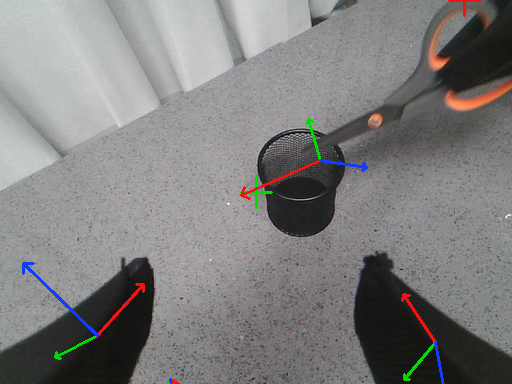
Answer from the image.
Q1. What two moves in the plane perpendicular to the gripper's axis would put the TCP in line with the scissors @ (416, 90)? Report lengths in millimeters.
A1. right by 124, up by 27

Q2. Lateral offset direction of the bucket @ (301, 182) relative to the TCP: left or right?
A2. right

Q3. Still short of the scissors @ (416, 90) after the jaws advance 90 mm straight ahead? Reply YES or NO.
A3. YES

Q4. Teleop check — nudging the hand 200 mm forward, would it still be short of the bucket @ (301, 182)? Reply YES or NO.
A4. YES

